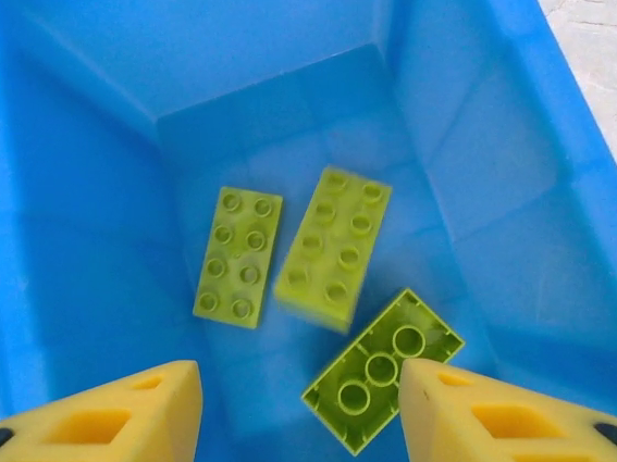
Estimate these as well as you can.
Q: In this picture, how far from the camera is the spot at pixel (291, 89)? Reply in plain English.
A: Maybe 22.2 cm.
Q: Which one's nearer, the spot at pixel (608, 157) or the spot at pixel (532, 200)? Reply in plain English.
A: The spot at pixel (608, 157) is nearer.
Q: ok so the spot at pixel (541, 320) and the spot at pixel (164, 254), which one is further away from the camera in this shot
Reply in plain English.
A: The spot at pixel (164, 254), I'd say.
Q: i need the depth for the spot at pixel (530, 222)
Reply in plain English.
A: Around 12.4 cm.
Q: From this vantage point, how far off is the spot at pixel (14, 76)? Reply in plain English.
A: I'd say 12.3 cm.
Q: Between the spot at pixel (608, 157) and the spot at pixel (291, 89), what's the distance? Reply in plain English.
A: They're about 15.8 cm apart.
